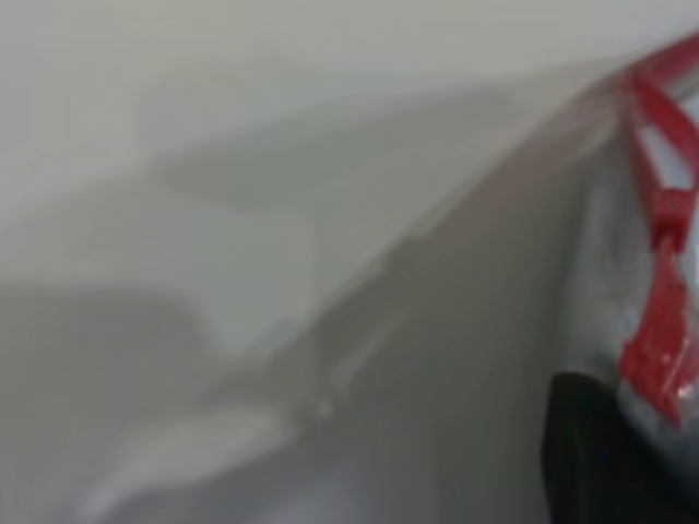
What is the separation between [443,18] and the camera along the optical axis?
19.2cm

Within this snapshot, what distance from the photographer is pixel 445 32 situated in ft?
0.626

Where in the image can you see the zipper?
(655,164)

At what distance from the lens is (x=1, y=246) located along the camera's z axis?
119 millimetres
